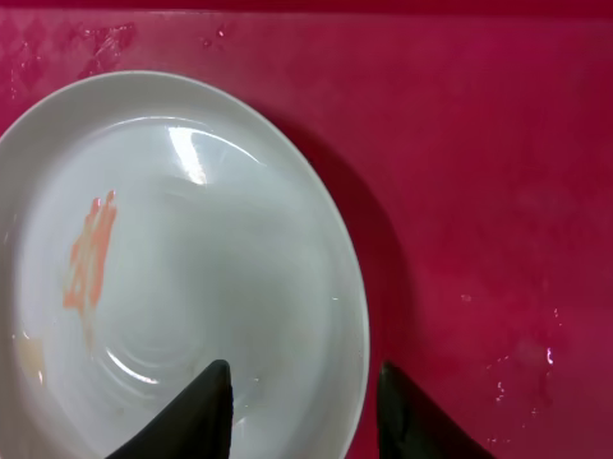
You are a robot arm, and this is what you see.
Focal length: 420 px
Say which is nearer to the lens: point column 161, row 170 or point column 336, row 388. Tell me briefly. Closer: point column 336, row 388
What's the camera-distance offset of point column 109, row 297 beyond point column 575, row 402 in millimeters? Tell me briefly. 47 millimeters behind.
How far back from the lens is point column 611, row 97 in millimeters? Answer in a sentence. It's about 124 millimeters away.
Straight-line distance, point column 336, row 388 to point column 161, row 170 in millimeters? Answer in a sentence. That's roughly 107 millimeters.
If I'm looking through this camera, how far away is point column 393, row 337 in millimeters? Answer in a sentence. The depth is 145 millimeters.
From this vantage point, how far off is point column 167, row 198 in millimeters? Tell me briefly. Depth: 166 millimeters.
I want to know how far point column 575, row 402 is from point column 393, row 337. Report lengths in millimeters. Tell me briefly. 59 millimeters or so.
